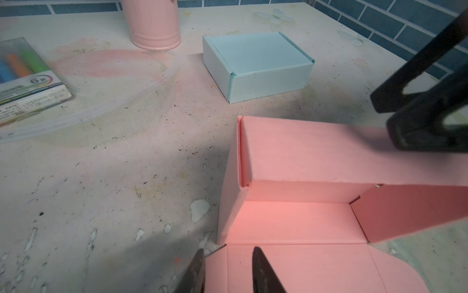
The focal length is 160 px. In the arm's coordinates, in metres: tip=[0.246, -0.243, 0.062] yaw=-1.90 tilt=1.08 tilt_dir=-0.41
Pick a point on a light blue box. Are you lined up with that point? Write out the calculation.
Light blue box: pixel (257, 65)
Spot straight below the gripper: (216, 264)
Gap right in the image ≈ 0.048 m
Gap up in the image ≈ 0.228 m
Image right, in the arm's axes = (cos(yaw), sin(yaw)) = (cos(-1.90), sin(-1.90)) = (-0.323, -0.946)
Image up, in the arm's axes = (-sin(yaw), cos(yaw)) = (0.946, -0.323)
Move = gap right · image right + gap up · image up = 0.048 · (-0.323, -0.946) + 0.228 · (0.946, -0.323) = (0.200, -0.119) m
Target = tip + move = (0.246, -0.243) + (0.200, -0.119) = (0.446, -0.362) m
Distance to move = √(0.200² + (-0.119)²) = 0.233 m
Lined up (within 0.02 m)? 0.233 ≥ 0.02, so no
